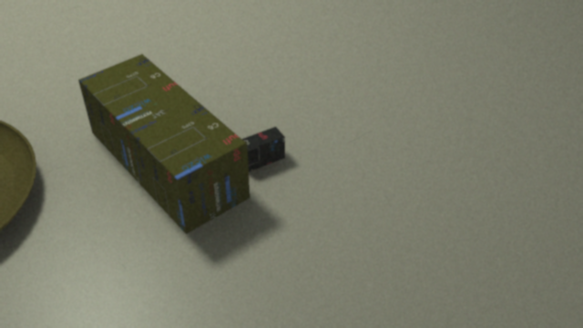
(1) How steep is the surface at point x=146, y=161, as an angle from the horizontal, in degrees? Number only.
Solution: 90
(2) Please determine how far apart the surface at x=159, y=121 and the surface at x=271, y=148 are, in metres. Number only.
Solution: 0.14
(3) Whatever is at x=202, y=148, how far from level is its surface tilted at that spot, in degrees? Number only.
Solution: 0
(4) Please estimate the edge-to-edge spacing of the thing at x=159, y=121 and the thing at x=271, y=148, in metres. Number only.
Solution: 0.02
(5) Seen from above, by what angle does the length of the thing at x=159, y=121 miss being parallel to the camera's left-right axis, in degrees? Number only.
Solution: 50
